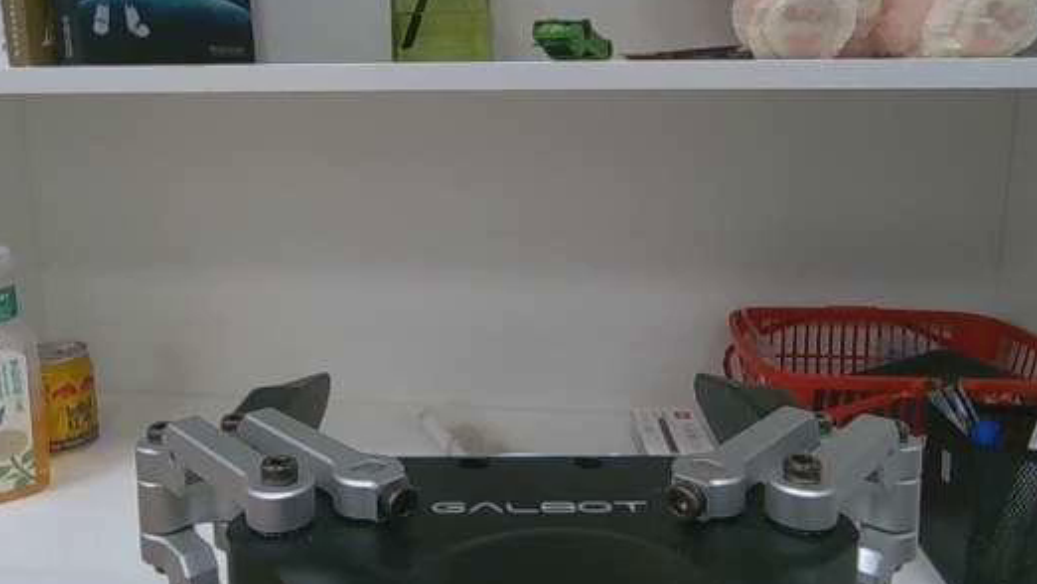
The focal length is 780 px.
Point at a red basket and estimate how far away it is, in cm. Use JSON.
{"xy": [809, 352], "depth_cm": 74.2}
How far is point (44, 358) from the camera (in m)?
0.702
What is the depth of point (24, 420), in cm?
62.1
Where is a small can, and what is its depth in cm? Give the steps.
Pixel: (66, 358)
Opposite edges: (64, 342), (76, 445)
Size in the image = sqrt((76 - 64)**2 + (445 - 342)**2) = 104 px
True size ~ 9.4 cm
Distance from the camera = focal length * true size / size in the image = 780 * 9.4 / 104 = 70.5 cm
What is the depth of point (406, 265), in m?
0.784
